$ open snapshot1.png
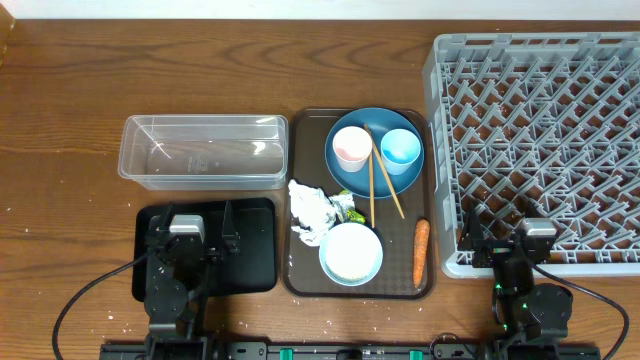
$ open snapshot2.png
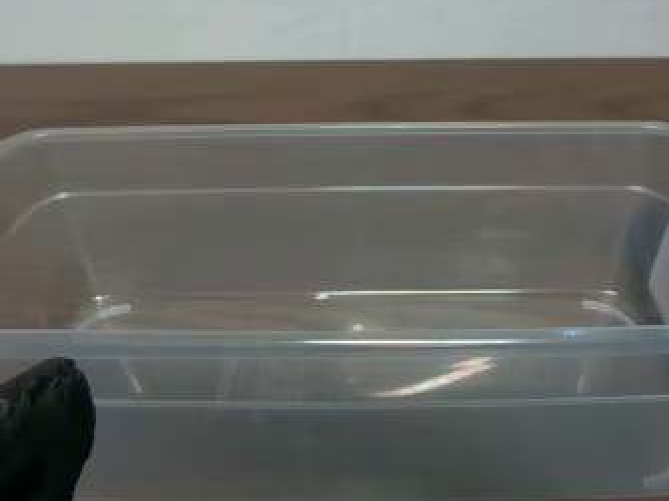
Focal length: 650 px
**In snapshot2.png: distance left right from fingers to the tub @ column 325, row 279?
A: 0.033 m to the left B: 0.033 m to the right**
A

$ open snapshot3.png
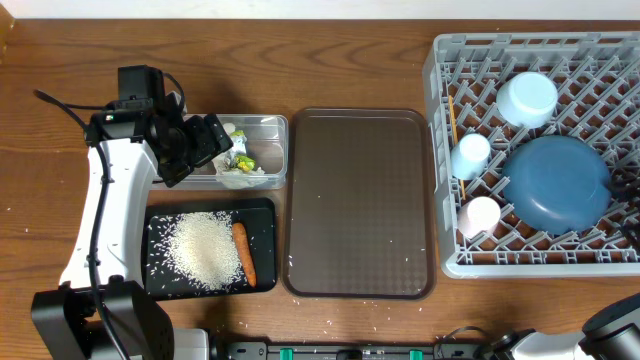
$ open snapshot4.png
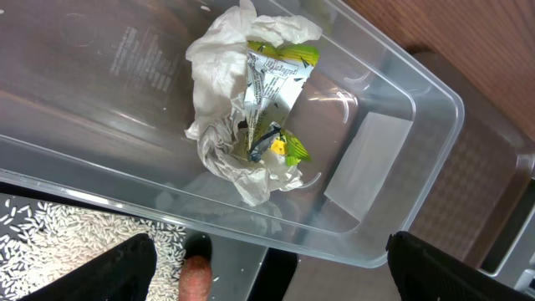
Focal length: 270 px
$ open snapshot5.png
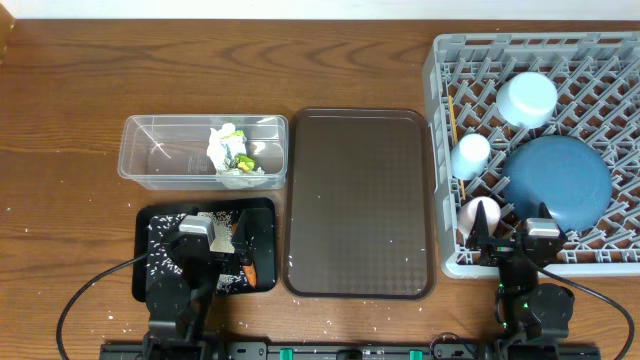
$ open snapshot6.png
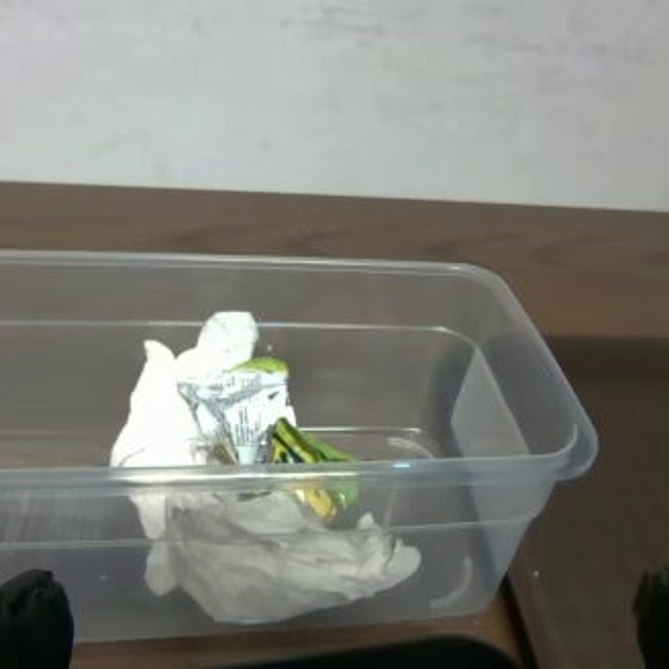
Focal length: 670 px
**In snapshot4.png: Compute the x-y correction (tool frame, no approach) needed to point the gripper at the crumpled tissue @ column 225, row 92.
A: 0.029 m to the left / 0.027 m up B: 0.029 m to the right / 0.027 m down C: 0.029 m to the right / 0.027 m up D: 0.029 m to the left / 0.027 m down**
A

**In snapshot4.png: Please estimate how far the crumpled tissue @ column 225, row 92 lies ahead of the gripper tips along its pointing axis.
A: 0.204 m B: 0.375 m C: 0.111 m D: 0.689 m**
C

